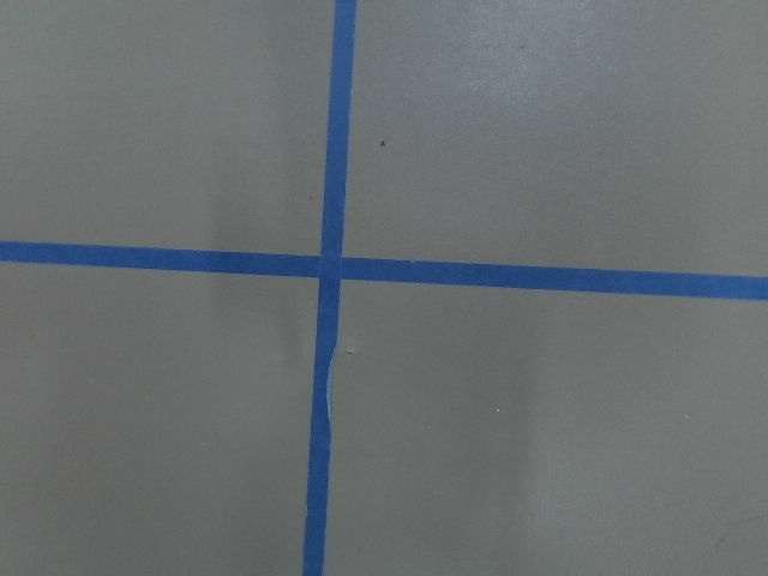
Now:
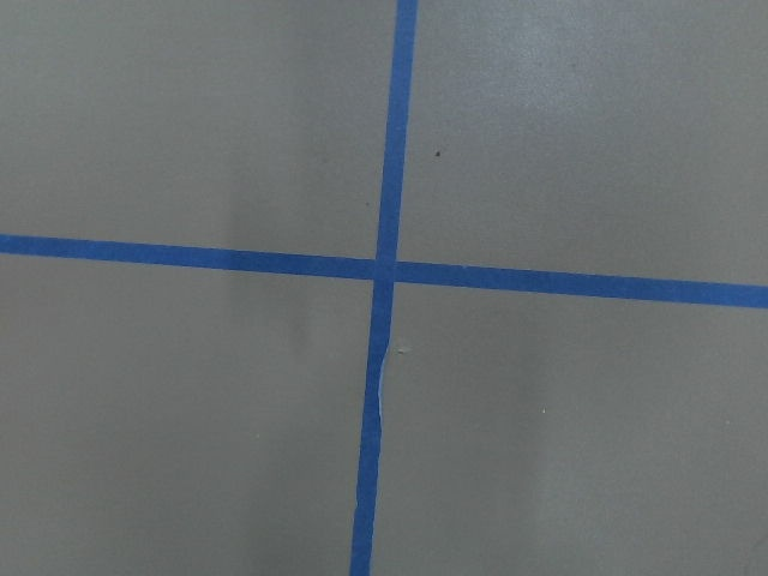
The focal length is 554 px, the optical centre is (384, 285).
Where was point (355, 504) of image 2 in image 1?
[306, 512]
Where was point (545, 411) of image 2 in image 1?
[500, 410]
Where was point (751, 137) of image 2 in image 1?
[708, 119]
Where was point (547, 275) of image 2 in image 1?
[499, 268]
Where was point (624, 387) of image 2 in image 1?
[581, 383]
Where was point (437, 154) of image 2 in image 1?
[381, 143]
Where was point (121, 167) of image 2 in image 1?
[51, 164]
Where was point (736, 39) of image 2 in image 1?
[690, 15]
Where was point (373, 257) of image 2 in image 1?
[318, 253]
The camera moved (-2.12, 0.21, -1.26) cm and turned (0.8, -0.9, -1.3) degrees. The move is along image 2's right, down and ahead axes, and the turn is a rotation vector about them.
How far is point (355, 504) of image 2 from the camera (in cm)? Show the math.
Same point in image 1: (306, 512)
Lens distortion: small
With the camera's turn undone = (306, 512) rotated by (-0.8, 0.9, 1.3) degrees = (309, 519)
Shift in x = 309 - 355 = -46 px
Pixels from centre = 309 - 384 = -75 px
Depth = (focal length × move right - pixels from centre × move ahead) / shift = (554 × (-2.12) - (-75) × (-1.26)) / (-46) = (-1174.48 - 94.5) / (-46) = -1268.98 / (-46) = 27.6 cm
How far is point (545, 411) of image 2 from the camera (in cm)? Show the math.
Same point in image 1: (500, 410)
Lens distortion: small
With the camera's turn undone = (500, 410) rotated by (-0.8, 0.9, 1.3) degrees = (507, 421)
Shift in x = 507 - 545 = -38 px
Pixels from centre = 507 - 384 = 123 px
Depth = (focal length × move right - pixels from centre × move ahead) / shift = (554 × (-2.12) - 123 × (-1.26)) / (-38) = (-1174.48 - (-154.98)) / (-38) = -1019.5 / (-38) = 26.8 cm
